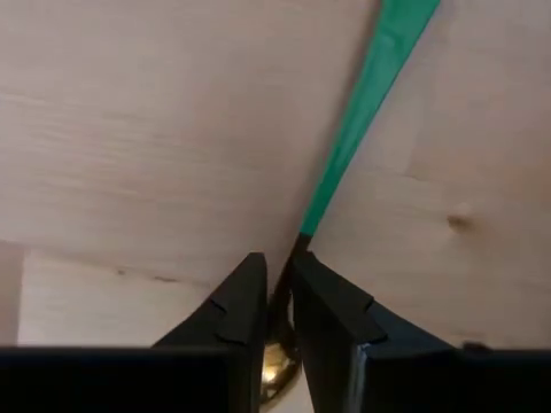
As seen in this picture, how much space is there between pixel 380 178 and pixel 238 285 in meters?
0.058

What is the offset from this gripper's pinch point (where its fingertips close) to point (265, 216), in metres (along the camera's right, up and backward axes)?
(-0.005, 0.015, -0.004)

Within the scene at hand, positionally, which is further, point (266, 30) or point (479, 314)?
point (479, 314)

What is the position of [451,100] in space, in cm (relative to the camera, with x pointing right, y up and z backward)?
(4.9, 3.0, -10.9)

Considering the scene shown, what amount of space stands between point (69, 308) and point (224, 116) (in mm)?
81

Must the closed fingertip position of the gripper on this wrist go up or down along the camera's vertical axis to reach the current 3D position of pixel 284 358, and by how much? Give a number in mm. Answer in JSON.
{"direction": "down", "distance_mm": 31}

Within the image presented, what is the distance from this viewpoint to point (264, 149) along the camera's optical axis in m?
0.109

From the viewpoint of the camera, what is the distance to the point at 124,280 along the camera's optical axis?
4.59 inches

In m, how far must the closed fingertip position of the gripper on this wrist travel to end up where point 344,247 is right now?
0.021

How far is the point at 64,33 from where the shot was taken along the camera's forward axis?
0.100 meters

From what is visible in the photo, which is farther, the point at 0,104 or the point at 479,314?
the point at 479,314

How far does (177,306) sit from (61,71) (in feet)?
0.260

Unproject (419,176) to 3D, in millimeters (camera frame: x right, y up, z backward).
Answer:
(42, 9, -113)

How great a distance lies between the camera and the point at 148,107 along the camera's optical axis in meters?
0.105

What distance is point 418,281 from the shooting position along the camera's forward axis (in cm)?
12.1

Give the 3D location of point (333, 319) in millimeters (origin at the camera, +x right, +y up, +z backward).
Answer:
(11, -22, -73)

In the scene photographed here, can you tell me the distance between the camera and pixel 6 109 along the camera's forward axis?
0.103 meters

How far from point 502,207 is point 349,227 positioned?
0.046m

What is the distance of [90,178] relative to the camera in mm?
109

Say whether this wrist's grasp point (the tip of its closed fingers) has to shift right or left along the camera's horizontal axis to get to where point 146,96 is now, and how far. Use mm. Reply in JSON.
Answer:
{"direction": "left", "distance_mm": 39}

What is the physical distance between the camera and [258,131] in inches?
4.26

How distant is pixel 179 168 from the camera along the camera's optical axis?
110mm

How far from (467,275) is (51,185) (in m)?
0.132

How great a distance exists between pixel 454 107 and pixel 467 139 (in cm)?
1.0

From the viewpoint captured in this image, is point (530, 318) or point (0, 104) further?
point (530, 318)
